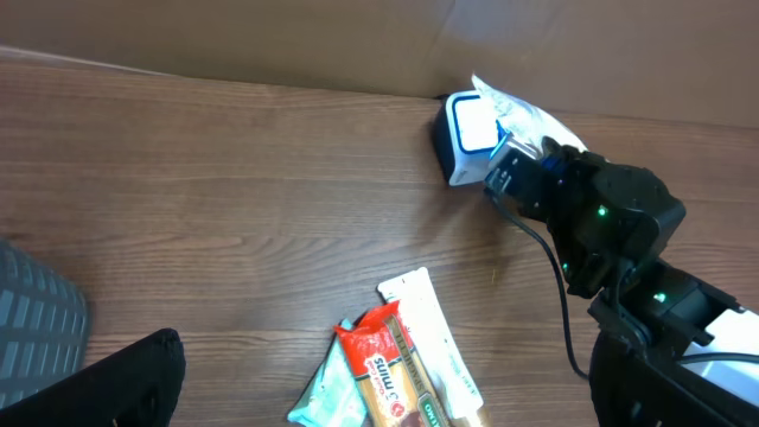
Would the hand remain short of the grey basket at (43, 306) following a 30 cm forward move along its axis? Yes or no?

no

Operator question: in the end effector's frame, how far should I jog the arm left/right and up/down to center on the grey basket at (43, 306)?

31.4 cm to the left; 16.0 cm down

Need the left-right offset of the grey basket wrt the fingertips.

31.4 cm to the left

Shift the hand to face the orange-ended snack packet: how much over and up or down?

1.4 cm to the right; 30.4 cm down

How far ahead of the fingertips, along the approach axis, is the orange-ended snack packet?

roughly 24.7 cm

